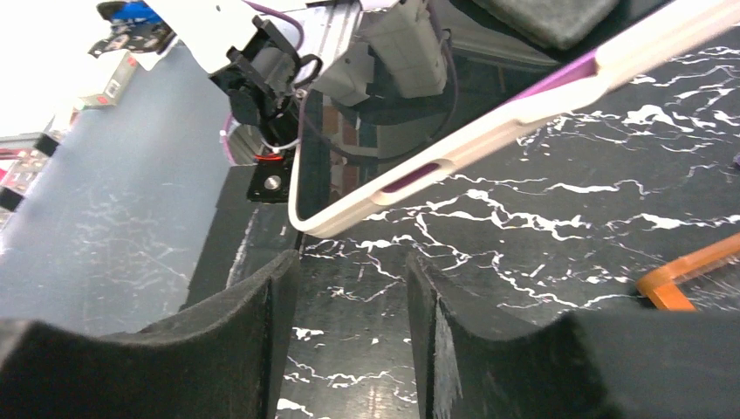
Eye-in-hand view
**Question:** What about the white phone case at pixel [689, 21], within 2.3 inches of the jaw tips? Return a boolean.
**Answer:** false

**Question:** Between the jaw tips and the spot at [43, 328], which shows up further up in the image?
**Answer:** the jaw tips

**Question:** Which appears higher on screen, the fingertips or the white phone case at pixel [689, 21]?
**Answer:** the white phone case at pixel [689, 21]

